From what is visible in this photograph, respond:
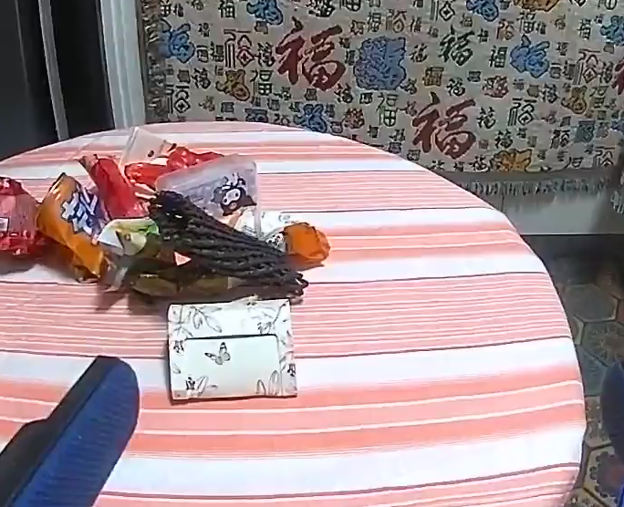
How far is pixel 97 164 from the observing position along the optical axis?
482 millimetres

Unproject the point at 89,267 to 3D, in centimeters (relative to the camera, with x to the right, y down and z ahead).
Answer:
(-17.9, 1.4, 43.0)

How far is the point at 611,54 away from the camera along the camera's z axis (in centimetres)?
85.2

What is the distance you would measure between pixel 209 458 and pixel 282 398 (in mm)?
63

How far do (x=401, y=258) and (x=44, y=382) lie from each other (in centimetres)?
29.9

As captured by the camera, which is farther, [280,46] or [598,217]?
[598,217]

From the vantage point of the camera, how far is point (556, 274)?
1145mm

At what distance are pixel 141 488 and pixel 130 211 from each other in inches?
10.19

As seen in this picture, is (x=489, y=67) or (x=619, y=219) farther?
(x=619, y=219)

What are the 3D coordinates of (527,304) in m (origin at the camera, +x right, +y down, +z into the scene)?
(0.168, 0.042, 0.419)

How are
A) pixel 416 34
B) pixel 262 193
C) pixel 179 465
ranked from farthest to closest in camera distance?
pixel 416 34 → pixel 262 193 → pixel 179 465

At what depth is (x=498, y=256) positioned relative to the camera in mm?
476

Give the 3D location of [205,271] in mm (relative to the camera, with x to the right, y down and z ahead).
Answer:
(-77, 14, 405)

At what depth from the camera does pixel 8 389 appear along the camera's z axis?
12.90 inches

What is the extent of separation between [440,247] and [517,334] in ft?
0.40

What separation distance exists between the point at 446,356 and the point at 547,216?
32.17 inches

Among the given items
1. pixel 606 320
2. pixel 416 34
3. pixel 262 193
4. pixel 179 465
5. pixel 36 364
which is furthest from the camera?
pixel 606 320

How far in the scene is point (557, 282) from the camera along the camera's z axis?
1130mm

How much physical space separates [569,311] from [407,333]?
0.80m

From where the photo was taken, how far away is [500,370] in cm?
36.2

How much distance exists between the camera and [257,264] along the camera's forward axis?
1.302 feet

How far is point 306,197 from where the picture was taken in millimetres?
557

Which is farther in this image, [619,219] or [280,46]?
[619,219]
